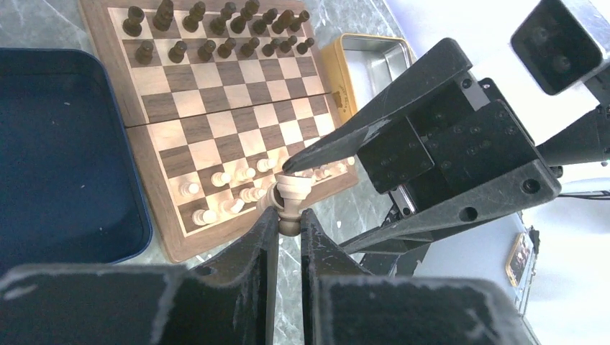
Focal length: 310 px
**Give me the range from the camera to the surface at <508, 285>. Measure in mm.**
770

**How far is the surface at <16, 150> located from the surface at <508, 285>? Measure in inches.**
37.8

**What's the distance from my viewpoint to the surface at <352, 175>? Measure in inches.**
18.7

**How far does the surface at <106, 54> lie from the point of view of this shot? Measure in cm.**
30.0

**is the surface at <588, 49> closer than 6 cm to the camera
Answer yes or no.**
no

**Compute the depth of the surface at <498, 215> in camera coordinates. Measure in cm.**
16.4

